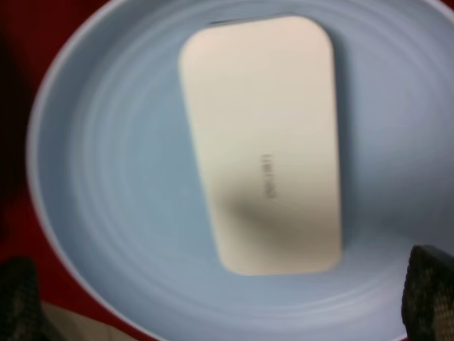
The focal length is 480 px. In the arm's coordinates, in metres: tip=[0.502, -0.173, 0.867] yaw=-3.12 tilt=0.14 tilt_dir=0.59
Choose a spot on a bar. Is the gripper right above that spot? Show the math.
Bar: at (265, 144)
Spot straight below the gripper: (229, 132)
Gap right in the image ≈ 0.016 m
Gap up in the image ≈ -0.005 m
Image right, in the arm's axes = (cos(yaw), sin(yaw)) = (cos(-3.12), sin(-3.12)) = (-1.000, -0.022)
Image up, in the arm's axes = (-sin(yaw), cos(yaw)) = (0.022, -1.000)
Move = gap right · image right + gap up · image up = 0.016 · (-1.000, -0.022) + (-0.005) · (0.022, -1.000) = (-0.016, 0.005) m
Goal = tip + move = (0.502, -0.173) + (-0.016, 0.005) = (0.486, -0.168) m
Distance to move = √((-0.016)² + 0.005²) = 0.017 m
Lined up (within 0.02 m)? 0.017 < 0.02, so yes
